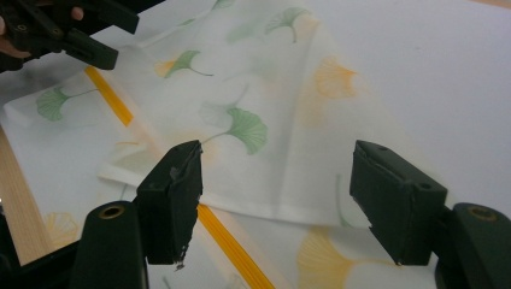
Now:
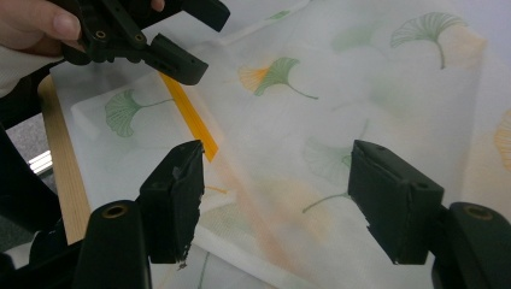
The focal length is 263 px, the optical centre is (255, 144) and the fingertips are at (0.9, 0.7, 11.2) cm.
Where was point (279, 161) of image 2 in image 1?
[180, 119]
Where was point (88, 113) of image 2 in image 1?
[20, 108]
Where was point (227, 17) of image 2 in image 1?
[137, 21]
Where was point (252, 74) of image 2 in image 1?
[164, 65]
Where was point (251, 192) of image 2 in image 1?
[157, 141]
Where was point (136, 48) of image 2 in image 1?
[55, 39]
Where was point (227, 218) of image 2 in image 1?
[138, 160]
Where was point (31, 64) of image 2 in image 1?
out of view
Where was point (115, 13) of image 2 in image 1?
[33, 14]
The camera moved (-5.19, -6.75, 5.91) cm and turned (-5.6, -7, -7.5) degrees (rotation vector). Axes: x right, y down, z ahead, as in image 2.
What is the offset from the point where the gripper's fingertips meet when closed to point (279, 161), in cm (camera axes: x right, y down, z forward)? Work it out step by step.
In image 1: (180, 119)
Lens distortion: small
Corrected for the turn = (180, 119) rotated by (5.6, 7, 7.5) degrees = (218, 86)
Disparity in y = 86 - 161 = -75 px
Pixels from centre = 86 - 144 = -58 px
Depth = (focal length · move down - pixels from centre · move ahead) / disparity = (263 · (-6.75) - (-58) · 5.91) / (-75) = (-1775.25 - (-342.78)) / (-75) = -1432.47 / (-75) = 19.1 cm
Right of the camera = (x - centre x) · depth / focal length = (279 - 255) · 19.1 / 263 = 1.7 cm
Down from the camera = (y - centre y) · depth / focal length = (161 - 144) · 19.1 / 263 = 1.2 cm
Offset = (right, down, depth) - fingertips = (1.7, 1.2, 19.1) - (0.9, 0.7, 11.2) = (0.8, 0.5, 7.9) cm
Between the fingers? no
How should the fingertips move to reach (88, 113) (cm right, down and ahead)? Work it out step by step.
In image 1: (20, 108)
Lens distortion: small
Corrected for the turn = (20, 108) rotated by (5.6, 7, 7.5) degrees = (75, 60)
Disparity in y = 60 - 113 = -53 px
Pixels from centre = 60 - 144 = -84 px
Depth = (focal length · move down - pixels from centre · move ahead) / disparity = (263 · (-6.75) - (-84) · 5.91) / (-53) = (-1775.25 - (-496.44)) / (-53) = -1278.81 / (-53) = 24.1 cm
Right of the camera = (x - centre x) · depth / focal length = (88 - 255) · 24.1 / 263 = -15.3 cm
Down from the camera = (y - centre y) · depth / focal length = (113 - 144) · 24.1 / 263 = -2.8 cm
Offset = (right, down, depth) - fingertips = (-15.3, -2.8, 24.1) - (0.9, 0.7, 11.2) = (-16.2, -3.5, 12.9) cm
Between the fingers? no
